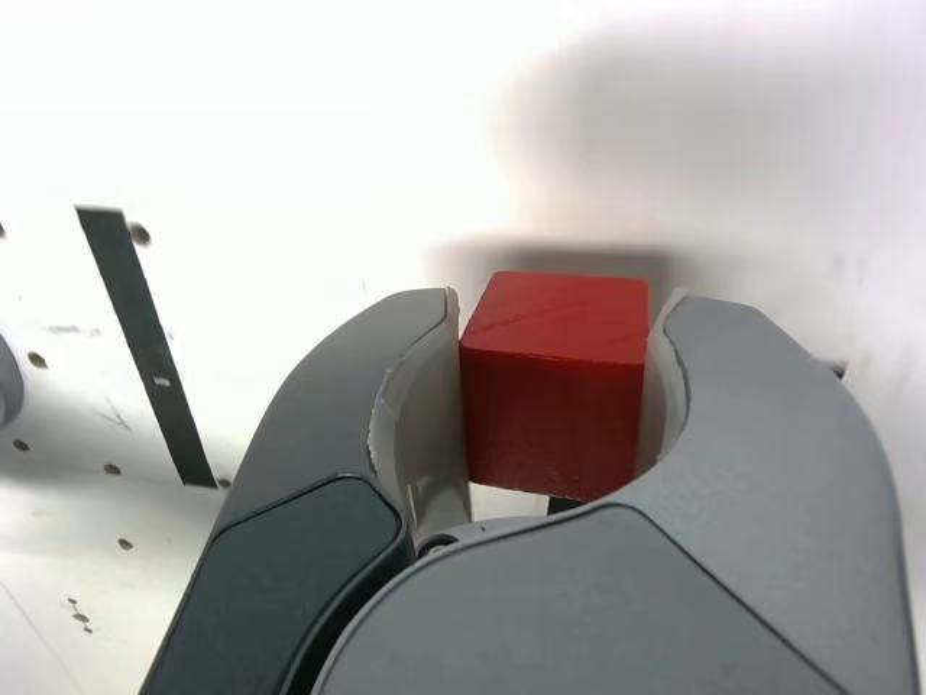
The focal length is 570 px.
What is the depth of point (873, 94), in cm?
15.4
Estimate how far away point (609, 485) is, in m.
0.123
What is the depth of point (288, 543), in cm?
6.7
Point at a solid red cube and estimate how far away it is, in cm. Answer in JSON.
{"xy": [551, 343], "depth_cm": 11.7}
